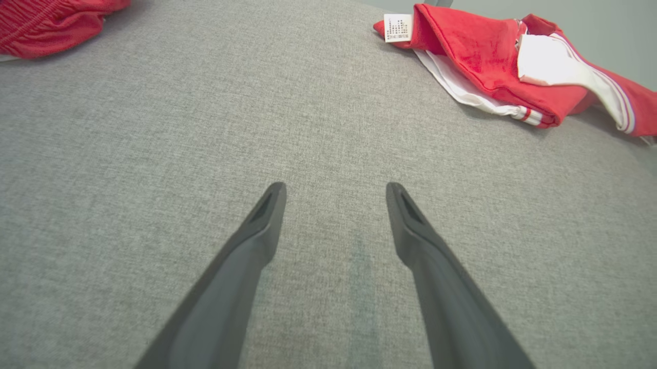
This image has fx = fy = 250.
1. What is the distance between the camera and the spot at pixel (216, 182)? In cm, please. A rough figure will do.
13 cm
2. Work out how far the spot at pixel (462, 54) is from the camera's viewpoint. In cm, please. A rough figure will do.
21 cm
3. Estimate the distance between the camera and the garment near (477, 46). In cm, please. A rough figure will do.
21 cm
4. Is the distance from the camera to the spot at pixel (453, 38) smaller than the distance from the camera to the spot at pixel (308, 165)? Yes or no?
no
